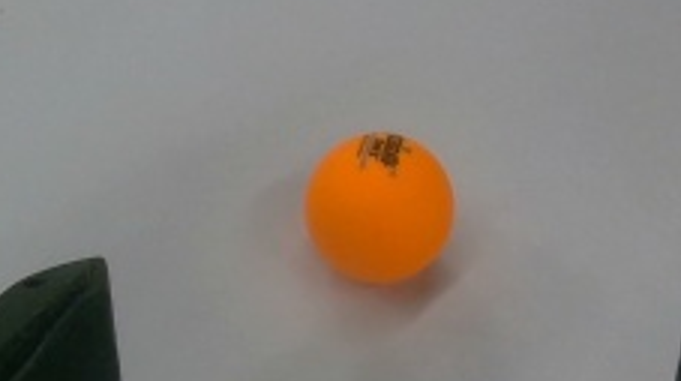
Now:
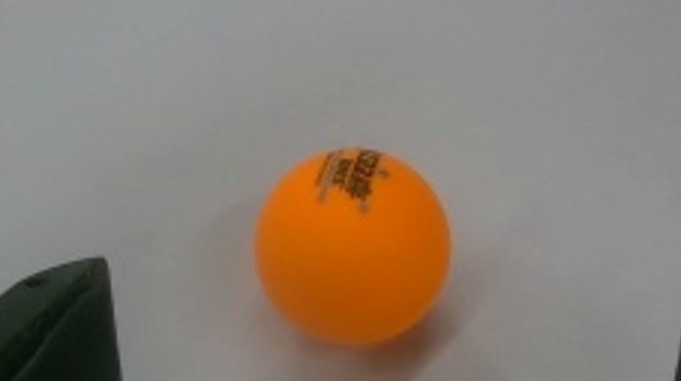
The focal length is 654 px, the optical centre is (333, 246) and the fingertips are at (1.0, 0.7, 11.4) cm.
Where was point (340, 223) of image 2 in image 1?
[376, 184]
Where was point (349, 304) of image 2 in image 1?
[380, 247]
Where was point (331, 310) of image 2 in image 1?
[366, 251]
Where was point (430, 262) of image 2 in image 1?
[440, 217]
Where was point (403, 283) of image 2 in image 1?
[420, 233]
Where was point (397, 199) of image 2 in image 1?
[416, 169]
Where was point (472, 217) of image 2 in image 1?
[473, 189]
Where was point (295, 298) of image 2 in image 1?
[338, 244]
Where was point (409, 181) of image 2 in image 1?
[425, 157]
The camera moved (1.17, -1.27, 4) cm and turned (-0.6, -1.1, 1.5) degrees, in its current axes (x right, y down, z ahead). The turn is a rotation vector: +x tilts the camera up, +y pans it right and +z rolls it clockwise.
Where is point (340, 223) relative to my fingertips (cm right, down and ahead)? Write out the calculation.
Same point in image 1: (376, 184)
Lens distortion: small
Corrected for the turn = (376, 184) rotated by (0.6, 1.1, -1.5) degrees = (387, 176)
Parallax in x = 387 - 340 = 47 px
Pixels from centre = 387 - 333 = 54 px
Depth = (focal length · move right - pixels from centre · move ahead) / parallax = (654 · 1.17 - 54 · 4) / 47 = (765.18 - 216) / 47 = 549.18 / 47 = 11.7 cm
Right of the camera = (x - centre x) · depth / focal length = (340 - 333) · 11.7 / 654 = 0.1 cm
Down from the camera = (y - centre y) · depth / focal length = (223 - 246) · 11.7 / 654 = -0.4 cm
From the fingertips = (right, down, depth) - fingertips = (0.1, -0.4, 11.7) - (1.0, 0.7, 11.4) = (-0.9, -1.1, 0.3) cm
Is that point where the fingertips would close? maybe
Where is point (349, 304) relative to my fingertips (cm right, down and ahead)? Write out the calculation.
Same point in image 1: (380, 247)
Lens distortion: small
Corrected for the turn = (380, 247) rotated by (0.6, 1.1, -1.5) degrees = (393, 239)
Parallax in y = 239 - 304 = -65 px
Pixels from centre = 239 - 246 = -7 px
Depth = (focal length · move down - pixels from centre · move ahead) / parallax = (654 · (-1.27) - (-7) · 4) / (-65) = (-830.58 - (-28)) / (-65) = -802.58 / (-65) = 12.3 cm
Right of the camera = (x - centre x) · depth / focal length = (349 - 333) · 12.3 / 654 = 0.3 cm
Down from the camera = (y - centre y) · depth / focal length = (304 - 246) · 12.3 / 654 = 1.1 cm
From the fingertips = (right, down, depth) - fingertips = (0.3, 1.1, 12.3) - (1.0, 0.7, 11.4) = (-0.7, 0.4, 0.9) cm
Is that point where the fingertips would close? maybe
